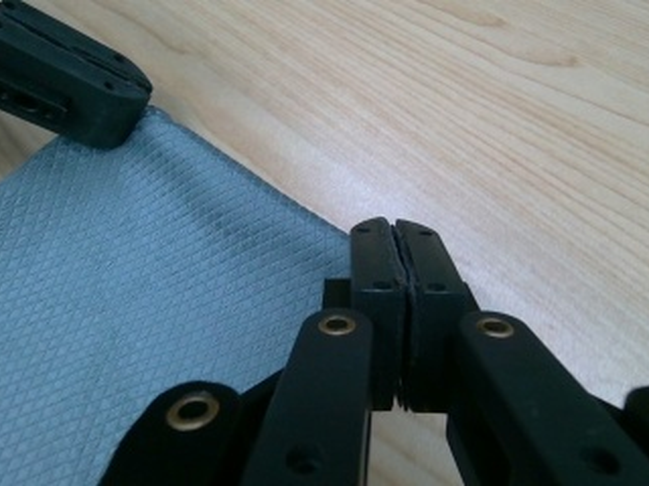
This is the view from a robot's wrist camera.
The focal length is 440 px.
<question>Tell me the distance between the surface at 353,140 and the surface at 47,29. Answer in millimetres. Just the number.</question>
<answer>96</answer>
<question>From this vantage point, how far off is the surface at 266,118? Answer in millimetres. Just the number.</question>
<answer>160</answer>
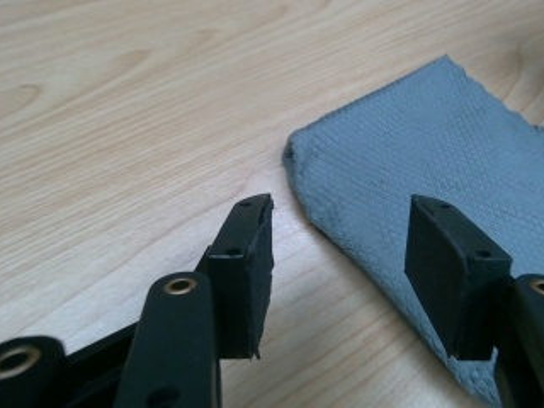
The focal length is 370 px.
<question>Tell me the distance between the surface at 121,162 and the surface at 63,19. Answer in millimetres. Just the number.</question>
<answer>102</answer>
<question>From this vantage point, how far off is the surface at 235,308? Answer in millimetres. Just the number.</question>
<answer>74</answer>
